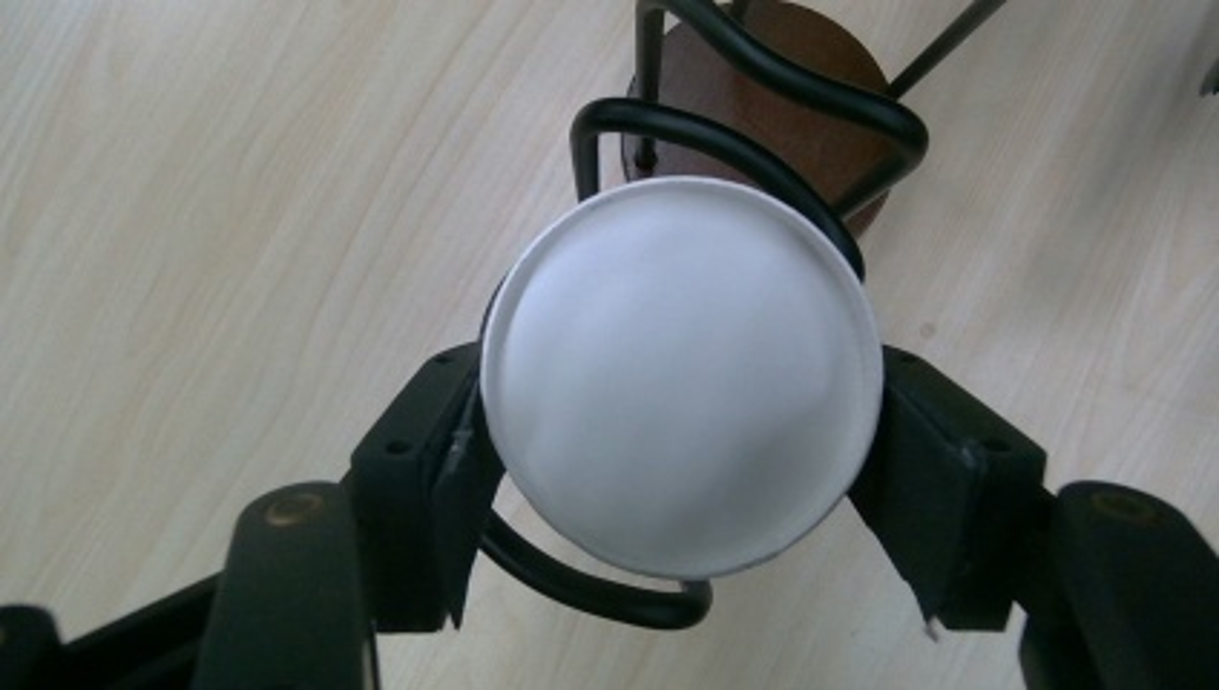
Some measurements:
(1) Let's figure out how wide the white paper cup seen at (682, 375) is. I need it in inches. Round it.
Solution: 2 in
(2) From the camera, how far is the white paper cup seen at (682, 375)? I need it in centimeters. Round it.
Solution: 8 cm
